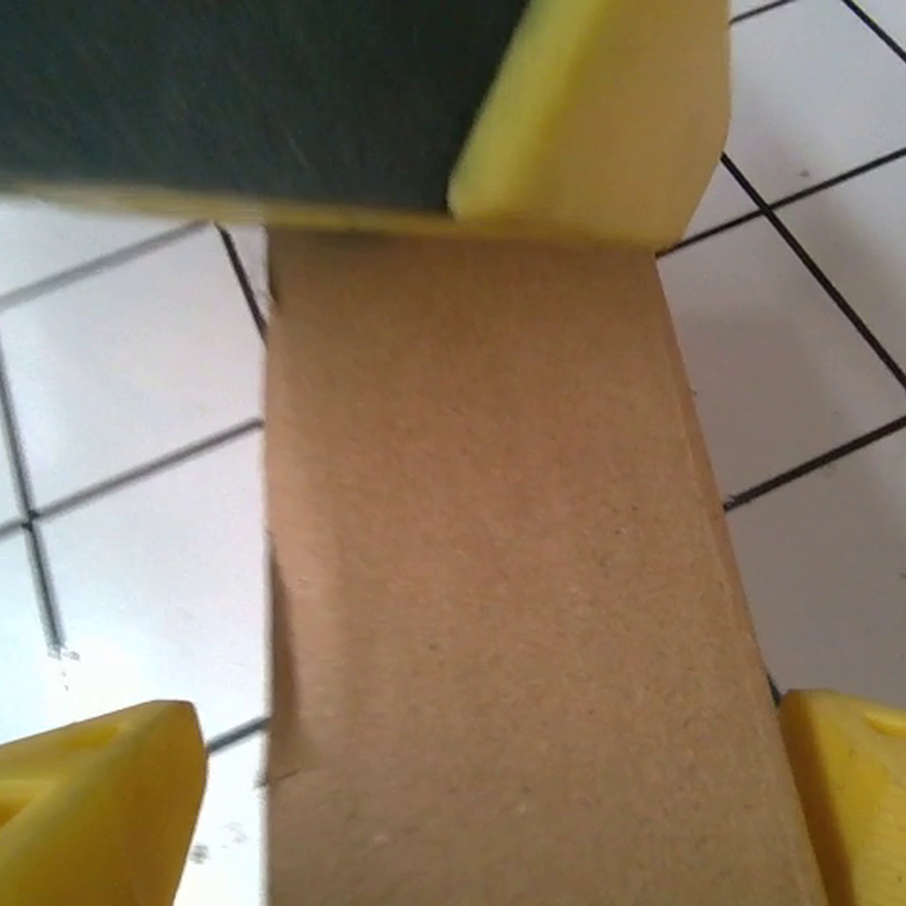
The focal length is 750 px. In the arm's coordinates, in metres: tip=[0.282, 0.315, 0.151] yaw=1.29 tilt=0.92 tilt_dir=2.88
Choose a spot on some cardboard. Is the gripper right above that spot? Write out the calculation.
Cardboard: pixel (527, 716)
Spot straight below the gripper: (486, 735)
Gap right in the picture ~ 0.004 m
Gap up in the picture ~ -0.001 m
Picture right, in the arm's axes = (cos(yaw), sin(yaw)) = (cos(1.29), sin(1.29)) = (0.277, 0.961)
Picture up, in the arm's axes = (-sin(yaw), cos(yaw)) = (-0.961, 0.277)
Move = gap right * picture right + gap up * picture up = 0.004 * (0.277, 0.961) + (-0.001) * (-0.961, 0.277) = (0.002, 0.004) m
Goal = tip + move = (0.282, 0.315) + (0.002, 0.004) = (0.284, 0.319) m
Distance to move = sqrt(0.002**2 + 0.004**2) = 0.004 m
Lined up (within 0.02 m)? 0.004 < 0.02, so yes
